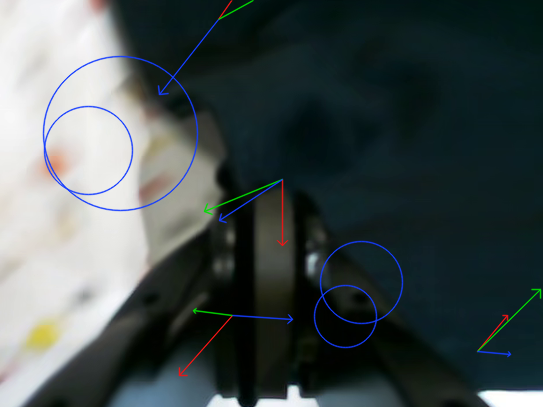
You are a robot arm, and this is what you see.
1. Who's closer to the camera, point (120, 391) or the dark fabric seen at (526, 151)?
point (120, 391)
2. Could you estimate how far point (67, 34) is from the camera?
6.8 inches
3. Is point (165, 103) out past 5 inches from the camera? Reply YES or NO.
YES
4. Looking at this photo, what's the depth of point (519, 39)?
7.1 inches
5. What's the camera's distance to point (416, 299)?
6.6 inches
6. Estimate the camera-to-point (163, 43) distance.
6.5 inches
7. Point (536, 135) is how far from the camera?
7.1 inches
